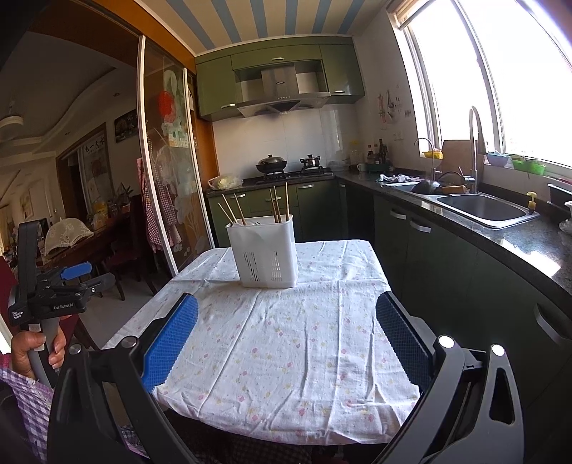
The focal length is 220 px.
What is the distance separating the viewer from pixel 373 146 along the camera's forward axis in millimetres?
1955

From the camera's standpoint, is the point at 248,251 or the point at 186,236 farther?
the point at 186,236

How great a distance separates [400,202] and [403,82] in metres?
1.246

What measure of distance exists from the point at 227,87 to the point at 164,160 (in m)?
1.137

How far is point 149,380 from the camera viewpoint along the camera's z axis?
0.060 m

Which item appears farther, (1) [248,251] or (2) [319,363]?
(1) [248,251]

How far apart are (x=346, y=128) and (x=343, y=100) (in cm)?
36.6

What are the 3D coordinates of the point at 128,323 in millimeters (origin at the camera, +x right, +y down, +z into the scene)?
(-371, 211, 399)

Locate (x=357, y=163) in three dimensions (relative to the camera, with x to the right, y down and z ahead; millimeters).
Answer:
(850, -843, 2366)

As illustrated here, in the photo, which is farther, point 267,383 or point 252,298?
point 252,298

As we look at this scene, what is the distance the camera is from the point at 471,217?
0.486 m

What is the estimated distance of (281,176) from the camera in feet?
7.268

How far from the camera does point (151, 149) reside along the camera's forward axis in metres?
1.171

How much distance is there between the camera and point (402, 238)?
87.9 cm

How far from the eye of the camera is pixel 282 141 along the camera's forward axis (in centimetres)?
239.6

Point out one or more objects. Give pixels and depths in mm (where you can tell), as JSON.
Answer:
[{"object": "steel sink", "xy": [482, 209]}, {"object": "floral cloth", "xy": [293, 342], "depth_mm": 334}, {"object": "white slotted utensil holder", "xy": [264, 251], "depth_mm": 471}]

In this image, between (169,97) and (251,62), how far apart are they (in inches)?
38.79

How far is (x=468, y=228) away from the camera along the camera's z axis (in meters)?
0.431
